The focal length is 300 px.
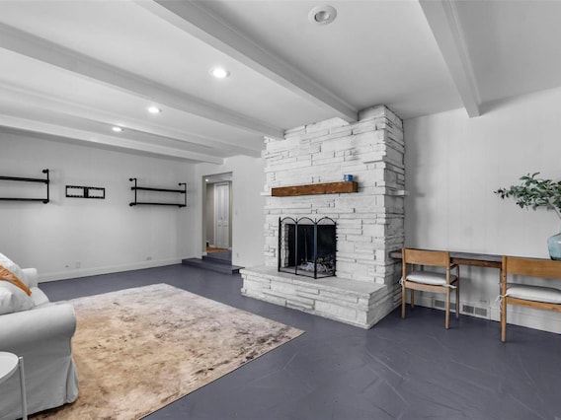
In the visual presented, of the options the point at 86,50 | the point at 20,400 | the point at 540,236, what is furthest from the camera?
the point at 540,236

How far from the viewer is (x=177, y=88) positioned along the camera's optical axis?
3.09m

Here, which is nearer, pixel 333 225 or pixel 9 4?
pixel 9 4

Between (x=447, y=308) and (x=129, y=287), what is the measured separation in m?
4.72

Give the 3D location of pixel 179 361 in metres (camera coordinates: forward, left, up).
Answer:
(2.53, 0.85, -1.27)

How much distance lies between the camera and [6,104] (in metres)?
3.57

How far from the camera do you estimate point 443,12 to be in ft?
5.83

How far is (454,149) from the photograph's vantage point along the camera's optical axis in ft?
12.1

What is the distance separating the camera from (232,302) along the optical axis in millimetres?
4177

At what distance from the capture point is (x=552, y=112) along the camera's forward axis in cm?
311

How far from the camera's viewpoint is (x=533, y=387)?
209 centimetres

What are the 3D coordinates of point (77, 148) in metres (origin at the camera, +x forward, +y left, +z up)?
(5.77, 3.87, 1.18)

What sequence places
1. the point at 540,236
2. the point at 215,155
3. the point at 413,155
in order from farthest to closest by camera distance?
the point at 215,155 > the point at 413,155 > the point at 540,236

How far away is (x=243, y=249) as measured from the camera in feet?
21.0

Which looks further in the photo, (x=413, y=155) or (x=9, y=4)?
(x=413, y=155)

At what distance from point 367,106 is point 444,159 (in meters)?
1.19

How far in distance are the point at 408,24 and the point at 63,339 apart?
312 cm

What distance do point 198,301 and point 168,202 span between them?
369 centimetres

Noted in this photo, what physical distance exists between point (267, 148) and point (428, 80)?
2543 mm

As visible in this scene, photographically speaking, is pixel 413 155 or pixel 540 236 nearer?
pixel 540 236

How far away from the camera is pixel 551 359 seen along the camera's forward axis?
249cm

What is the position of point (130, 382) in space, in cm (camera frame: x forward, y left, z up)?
(223, 111, -127)

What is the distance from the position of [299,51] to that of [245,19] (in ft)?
1.84
